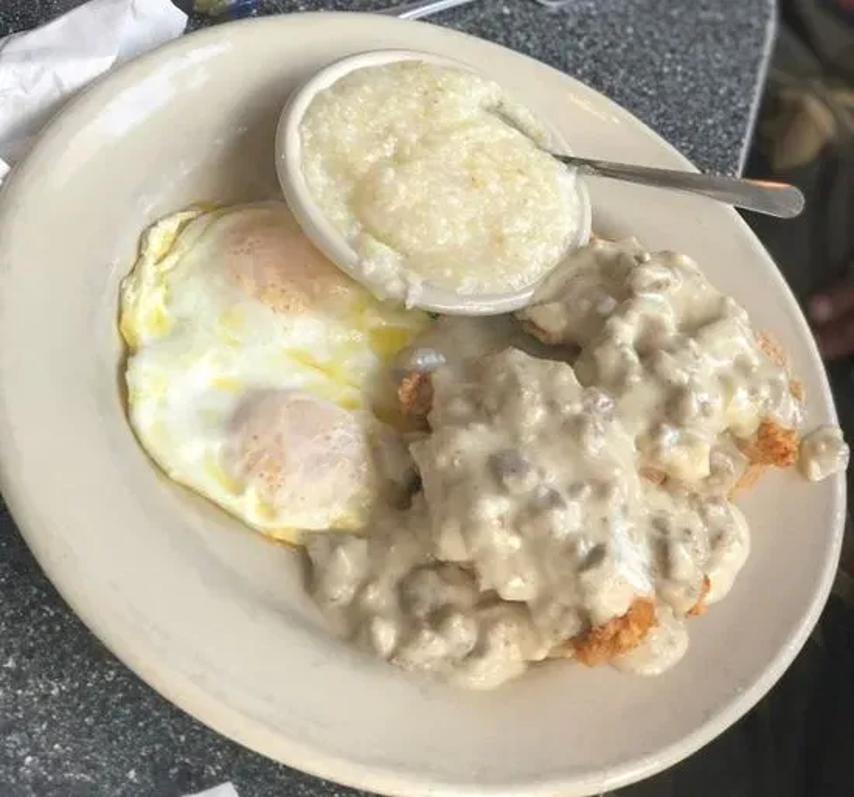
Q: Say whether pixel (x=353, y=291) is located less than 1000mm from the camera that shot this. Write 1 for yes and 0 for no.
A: 1
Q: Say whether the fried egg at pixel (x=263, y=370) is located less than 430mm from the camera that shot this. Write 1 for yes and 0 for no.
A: 0
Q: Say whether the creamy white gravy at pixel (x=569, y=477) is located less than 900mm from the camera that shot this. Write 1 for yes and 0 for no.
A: 1
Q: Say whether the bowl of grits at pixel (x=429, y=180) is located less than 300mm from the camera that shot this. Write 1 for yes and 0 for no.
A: 0
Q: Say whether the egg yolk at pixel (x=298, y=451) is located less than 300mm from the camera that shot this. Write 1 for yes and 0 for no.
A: 0
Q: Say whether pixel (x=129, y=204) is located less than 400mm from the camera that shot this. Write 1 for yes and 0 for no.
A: 0
